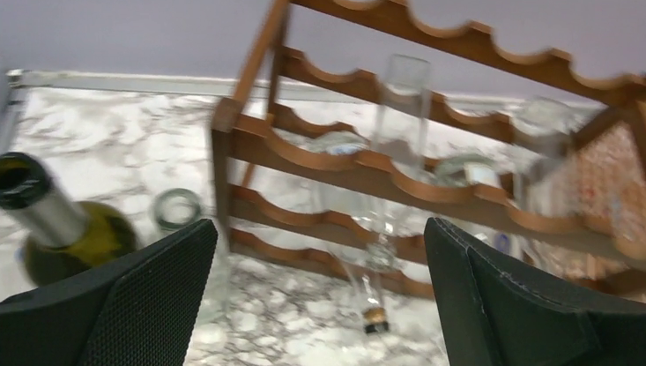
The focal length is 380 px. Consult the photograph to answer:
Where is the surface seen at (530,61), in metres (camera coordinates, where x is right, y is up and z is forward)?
(0.229, 0.134, 0.406)

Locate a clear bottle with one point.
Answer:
[401,112]

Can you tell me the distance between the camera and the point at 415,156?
40.6cm

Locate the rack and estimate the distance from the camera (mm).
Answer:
(330, 169), 287 mm

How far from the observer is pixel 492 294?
0.285 feet

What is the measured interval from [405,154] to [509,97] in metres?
0.475

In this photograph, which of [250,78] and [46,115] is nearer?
[250,78]

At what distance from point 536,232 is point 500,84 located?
503 mm

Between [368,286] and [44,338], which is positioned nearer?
[44,338]

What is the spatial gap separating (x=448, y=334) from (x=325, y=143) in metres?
0.398

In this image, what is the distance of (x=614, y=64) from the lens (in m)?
0.699

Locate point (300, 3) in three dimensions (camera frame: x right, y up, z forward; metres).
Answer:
(-0.023, 0.188, 0.398)

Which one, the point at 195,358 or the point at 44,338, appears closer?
the point at 44,338

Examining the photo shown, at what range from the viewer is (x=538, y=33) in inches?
24.16

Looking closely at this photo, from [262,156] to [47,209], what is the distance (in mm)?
135

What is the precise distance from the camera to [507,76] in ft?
2.284

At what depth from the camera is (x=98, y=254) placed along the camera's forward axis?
0.269 m

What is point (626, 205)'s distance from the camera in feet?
2.072

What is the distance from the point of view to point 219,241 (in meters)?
0.440
